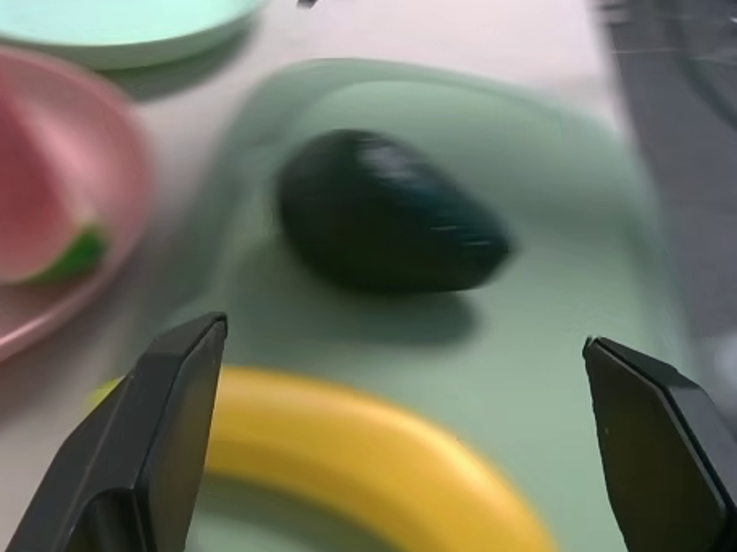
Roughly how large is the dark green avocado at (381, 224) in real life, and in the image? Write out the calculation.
True size ~ 8.1 cm
Endpoints: (296, 155), (462, 290)
Size in pixels = sqrt((462 - 296)**2 + (290 - 155)**2) = 214 px
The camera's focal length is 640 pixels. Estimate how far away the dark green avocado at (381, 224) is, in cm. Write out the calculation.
Distance = focal length * true size / size in pixels = 640 * 8.1 / 214 = 24.2 cm
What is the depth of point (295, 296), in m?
0.26
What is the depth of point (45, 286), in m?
0.24
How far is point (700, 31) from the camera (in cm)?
224.9
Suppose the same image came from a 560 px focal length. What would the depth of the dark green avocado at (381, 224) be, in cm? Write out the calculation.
Distance = focal length * true size / size in pixels = 560 * 8.1 / 214 = 21.2 cm
